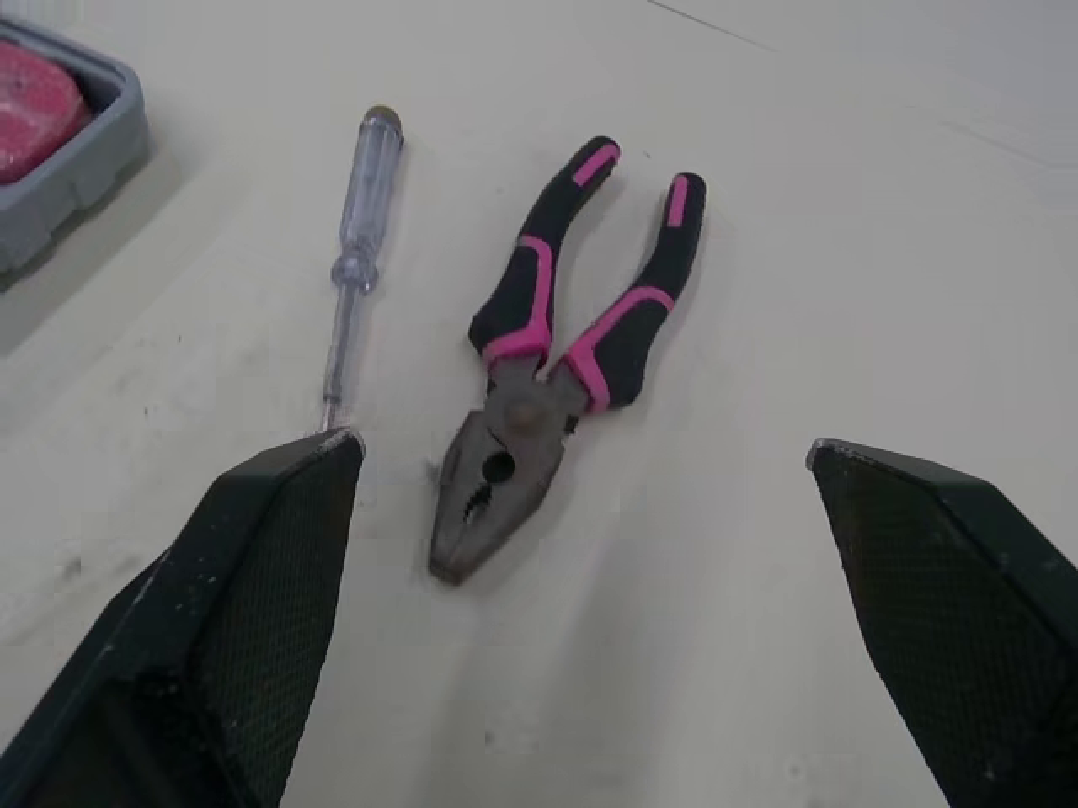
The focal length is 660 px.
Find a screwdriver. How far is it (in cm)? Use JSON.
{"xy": [354, 273], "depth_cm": 18.9}
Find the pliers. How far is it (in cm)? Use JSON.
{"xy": [502, 458], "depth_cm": 15.9}
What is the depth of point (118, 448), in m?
0.157
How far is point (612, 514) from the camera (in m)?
0.168
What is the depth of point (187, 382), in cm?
16.9
